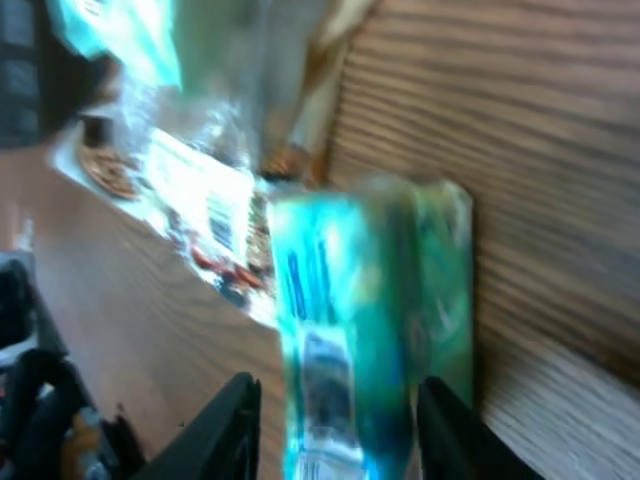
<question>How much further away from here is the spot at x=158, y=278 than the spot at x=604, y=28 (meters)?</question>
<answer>Depth difference is 0.212 m.</answer>
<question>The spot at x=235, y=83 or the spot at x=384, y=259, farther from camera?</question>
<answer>That would be the spot at x=235, y=83.</answer>
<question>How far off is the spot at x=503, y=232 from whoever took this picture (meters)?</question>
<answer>About 0.109 m from the camera.</answer>
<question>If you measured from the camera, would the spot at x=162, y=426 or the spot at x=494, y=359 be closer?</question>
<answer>The spot at x=494, y=359 is the nearer one.</answer>
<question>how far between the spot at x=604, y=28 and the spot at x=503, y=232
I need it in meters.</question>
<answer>They're about 0.050 m apart.</answer>
